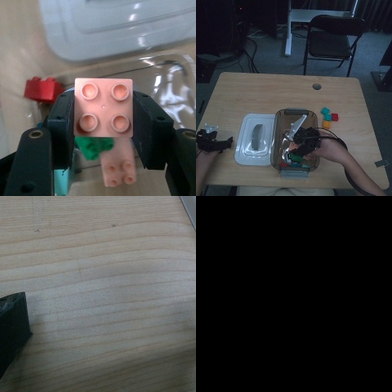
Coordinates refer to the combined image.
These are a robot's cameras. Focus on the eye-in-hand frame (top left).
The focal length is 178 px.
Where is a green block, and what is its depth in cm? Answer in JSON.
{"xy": [94, 148], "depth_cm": 15.6}
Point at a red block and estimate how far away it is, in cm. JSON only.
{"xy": [41, 89], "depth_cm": 17.9}
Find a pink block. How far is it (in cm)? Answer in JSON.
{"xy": [104, 107], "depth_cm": 10.5}
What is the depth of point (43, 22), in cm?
22.8
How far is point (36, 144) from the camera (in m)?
0.07
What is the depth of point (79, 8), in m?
0.23
